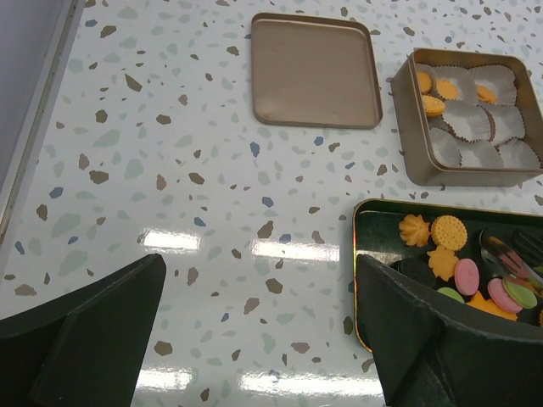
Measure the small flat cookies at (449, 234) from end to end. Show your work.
Actual size ≈ 4.5 cm
Endpoints: (449, 215), (449, 249)
Size in pixels = 249 - 215 = 34 px
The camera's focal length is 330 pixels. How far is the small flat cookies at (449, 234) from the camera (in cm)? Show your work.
Depth = focal length · actual size / size in pixels = 330 · 4.5 / 34 = 43.7 cm
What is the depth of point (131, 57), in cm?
44.2
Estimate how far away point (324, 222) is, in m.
0.417
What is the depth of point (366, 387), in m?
0.367
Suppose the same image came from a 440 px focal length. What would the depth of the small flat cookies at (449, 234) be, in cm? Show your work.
Depth = focal length · actual size / size in pixels = 440 · 4.5 / 34 = 58.2 cm
